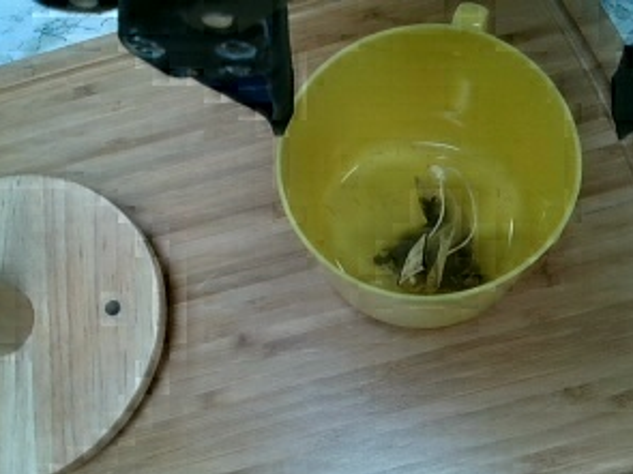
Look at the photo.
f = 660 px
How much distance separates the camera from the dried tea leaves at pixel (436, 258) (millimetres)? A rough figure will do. 280 millimetres.
